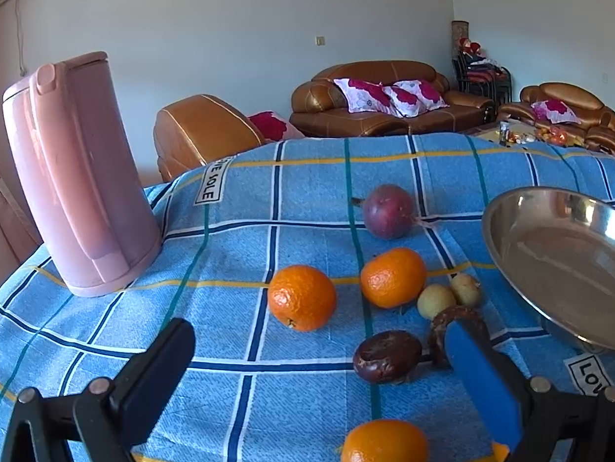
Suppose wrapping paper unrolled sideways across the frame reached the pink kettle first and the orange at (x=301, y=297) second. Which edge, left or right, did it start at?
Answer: Left
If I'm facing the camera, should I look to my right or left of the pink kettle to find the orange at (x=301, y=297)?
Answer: Left
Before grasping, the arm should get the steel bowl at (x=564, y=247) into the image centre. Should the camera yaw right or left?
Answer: Right
